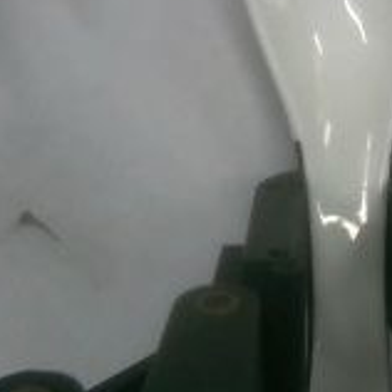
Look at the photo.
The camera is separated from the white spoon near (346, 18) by 3.3 in.
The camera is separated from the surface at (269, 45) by 3.5 in.
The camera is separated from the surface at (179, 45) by 4.6 in.
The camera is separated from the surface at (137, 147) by 4.6 in.
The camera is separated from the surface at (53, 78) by 4.8 in.
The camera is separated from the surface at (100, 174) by 4.7 in.
